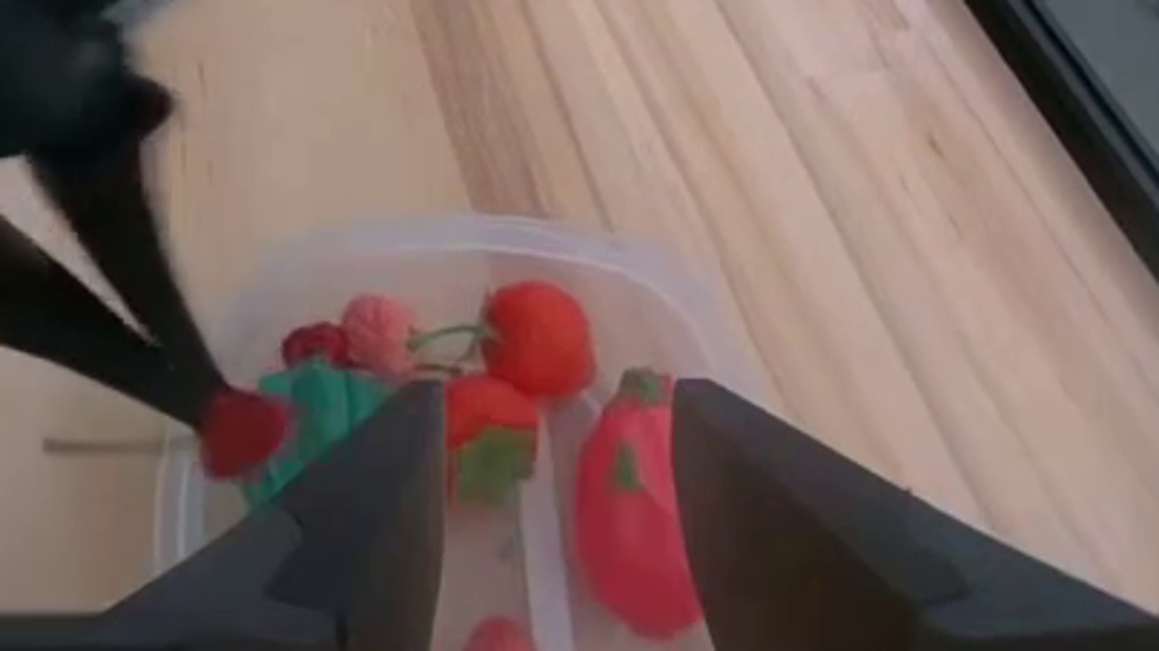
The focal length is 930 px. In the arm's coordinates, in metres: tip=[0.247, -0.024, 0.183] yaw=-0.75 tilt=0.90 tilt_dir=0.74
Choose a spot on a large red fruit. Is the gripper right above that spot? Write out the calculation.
Large red fruit: pixel (626, 517)
Going straight down, the gripper lands at: (457, 647)
Offset right in the picture ≈ 0.043 m
Offset up in the picture ≈ 0.028 m
Picture right, in the arm's axes = (cos(yaw), sin(yaw)) = (cos(-0.75), sin(-0.75)) = (0.732, -0.682)
Picture up, in the arm's axes = (-sin(yaw), cos(yaw)) = (0.682, 0.732)
Move = offset right × picture right + offset up × picture up = 0.043 × (0.732, -0.682) + 0.028 × (0.682, 0.732) = (0.051, -0.009) m
Goal = tip + move = (0.247, -0.024) + (0.051, -0.009) = (0.298, -0.033) m
Length of the move = √(0.051² + (-0.009)²) = 0.052 m
Lined up (within 0.02 m)? 0.052 ≥ 0.02, so no
